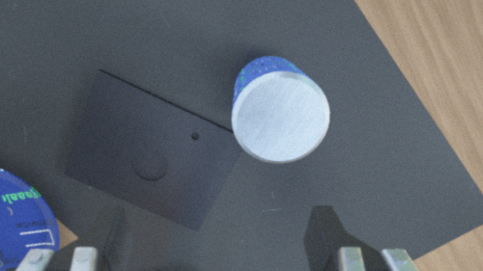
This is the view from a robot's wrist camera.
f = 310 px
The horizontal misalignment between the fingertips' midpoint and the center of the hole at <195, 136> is 62 mm.
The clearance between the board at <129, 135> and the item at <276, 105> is 22 mm.
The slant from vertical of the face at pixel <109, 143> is 90°.
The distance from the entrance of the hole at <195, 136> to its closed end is 6 mm.
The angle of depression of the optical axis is 70°.
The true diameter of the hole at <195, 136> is 10 mm.
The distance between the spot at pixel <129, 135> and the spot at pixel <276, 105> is 194 mm.
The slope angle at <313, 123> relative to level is 0°.
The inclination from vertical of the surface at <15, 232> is 90°.
